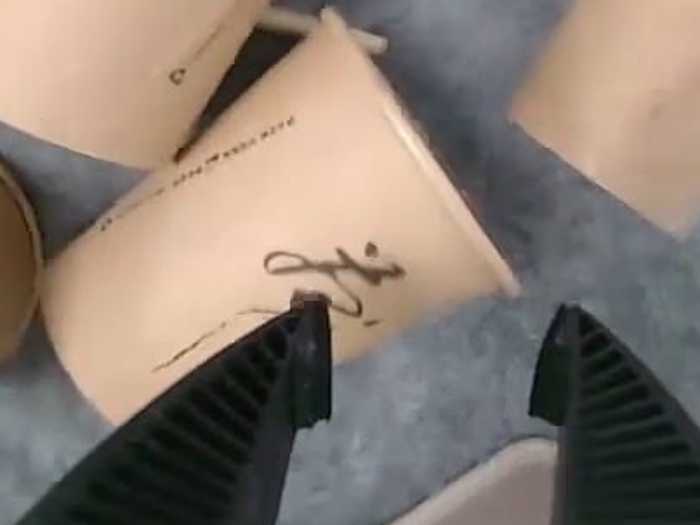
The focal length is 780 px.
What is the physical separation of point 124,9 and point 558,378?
9.5 centimetres

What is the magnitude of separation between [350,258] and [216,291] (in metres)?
0.027

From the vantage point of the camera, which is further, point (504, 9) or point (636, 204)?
point (504, 9)

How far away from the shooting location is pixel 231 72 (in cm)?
20.5

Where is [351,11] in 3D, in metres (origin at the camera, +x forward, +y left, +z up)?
(0.205, 0.000, 0.067)

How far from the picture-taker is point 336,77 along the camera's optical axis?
146 millimetres

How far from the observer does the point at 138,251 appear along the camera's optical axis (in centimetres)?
16.0

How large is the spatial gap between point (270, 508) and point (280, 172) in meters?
0.064

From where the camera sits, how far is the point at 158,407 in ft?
0.339

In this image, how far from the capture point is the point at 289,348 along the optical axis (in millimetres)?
120

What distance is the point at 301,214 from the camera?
0.148 metres

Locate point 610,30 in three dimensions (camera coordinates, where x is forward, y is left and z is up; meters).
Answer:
(0.163, -0.056, 0.050)

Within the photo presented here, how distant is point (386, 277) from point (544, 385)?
1.65 inches

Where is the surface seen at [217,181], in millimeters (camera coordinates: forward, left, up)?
(155, 26, 16)

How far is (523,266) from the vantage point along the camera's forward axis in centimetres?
23.2

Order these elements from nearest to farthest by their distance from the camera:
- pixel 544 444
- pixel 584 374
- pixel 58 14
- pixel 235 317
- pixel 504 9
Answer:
pixel 584 374 < pixel 58 14 < pixel 235 317 < pixel 504 9 < pixel 544 444

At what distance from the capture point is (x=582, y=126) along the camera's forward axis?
16.7cm

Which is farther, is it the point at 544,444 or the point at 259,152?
the point at 544,444

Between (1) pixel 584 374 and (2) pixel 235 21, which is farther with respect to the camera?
(2) pixel 235 21

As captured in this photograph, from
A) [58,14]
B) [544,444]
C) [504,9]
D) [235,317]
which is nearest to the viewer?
[58,14]

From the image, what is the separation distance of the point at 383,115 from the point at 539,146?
3.76 inches

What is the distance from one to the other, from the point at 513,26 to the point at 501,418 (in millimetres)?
118

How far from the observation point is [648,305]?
0.241m
